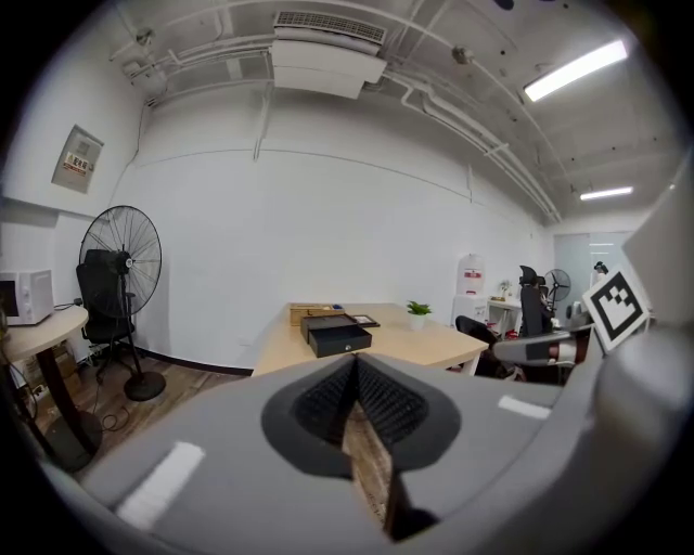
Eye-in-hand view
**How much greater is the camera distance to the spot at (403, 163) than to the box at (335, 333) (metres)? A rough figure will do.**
0.8 m

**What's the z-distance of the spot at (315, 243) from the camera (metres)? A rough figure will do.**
1.4 m

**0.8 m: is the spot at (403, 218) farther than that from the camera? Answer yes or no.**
yes

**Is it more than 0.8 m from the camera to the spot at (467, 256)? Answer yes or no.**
yes

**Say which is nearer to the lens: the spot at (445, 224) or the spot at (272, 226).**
the spot at (272, 226)

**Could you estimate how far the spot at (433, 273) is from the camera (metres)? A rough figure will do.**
1.7 m

